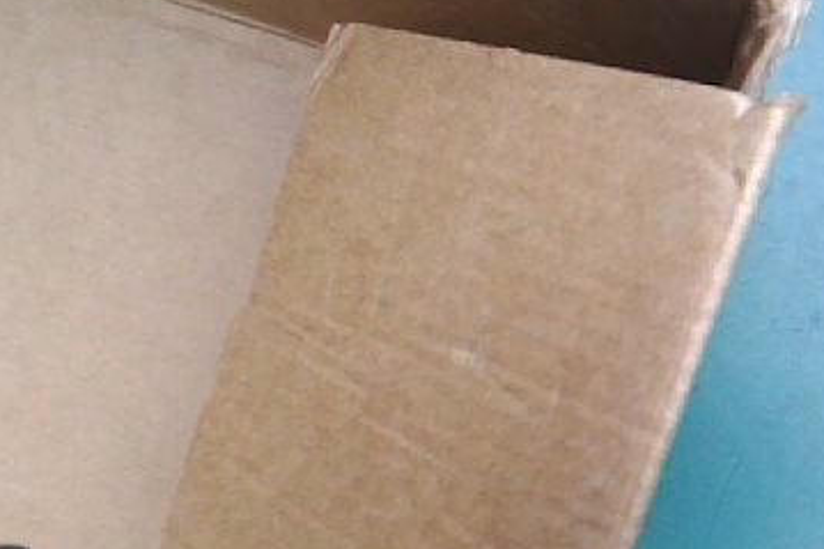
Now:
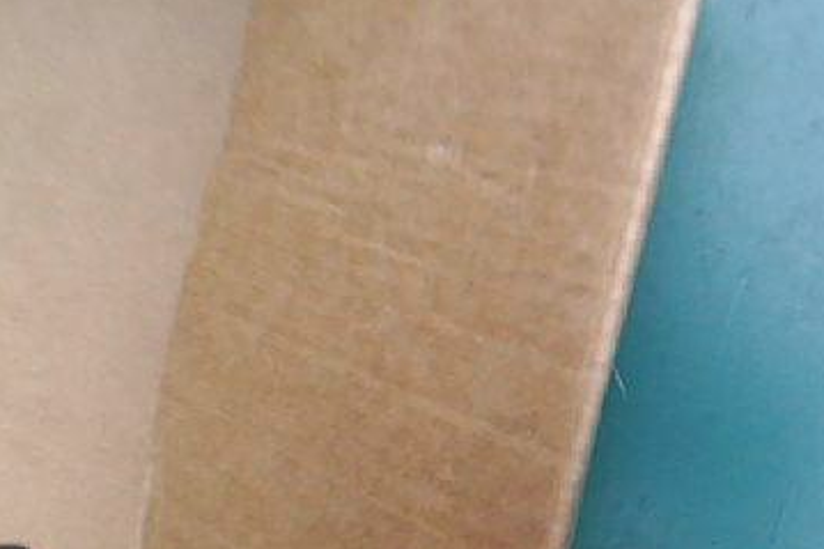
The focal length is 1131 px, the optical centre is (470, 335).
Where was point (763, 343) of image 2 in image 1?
[747, 523]
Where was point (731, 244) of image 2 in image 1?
[724, 422]
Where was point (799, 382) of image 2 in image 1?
out of view
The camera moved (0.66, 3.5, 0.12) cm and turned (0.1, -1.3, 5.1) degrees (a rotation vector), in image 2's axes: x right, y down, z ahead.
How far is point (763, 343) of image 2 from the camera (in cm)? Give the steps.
Same point in image 1: (747, 523)
Lens distortion: small
Without the rotation = (747, 523) rotated by (-0.1, 1.3, -5.1) degrees = (790, 499)
Disparity in y = 499 - 343 = 156 px
Pixels from centre = 499 - 335 = 164 px
Depth = (focal length * move down - pixels from centre * move ahead) / disparity = (1131 * 3.5 - 164 * 0.12) / 156 = (3958.5 - 19.68) / 156 = 3938.82 / 156 = 25.2 cm
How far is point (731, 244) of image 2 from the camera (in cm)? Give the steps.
Same point in image 1: (724, 422)
Lens distortion: small
Without the rotation = (724, 422) rotated by (-0.1, 1.3, -5.1) degrees = (758, 400)
Disparity in y = 400 - 244 = 156 px
Pixels from centre = 400 - 335 = 65 px
Depth = (focal length * move down - pixels from centre * move ahead) / disparity = (1131 * 3.5 - 65 * 0.12) / 156 = (3958.5 - 7.8) / 156 = 3950.7 / 156 = 25.3 cm
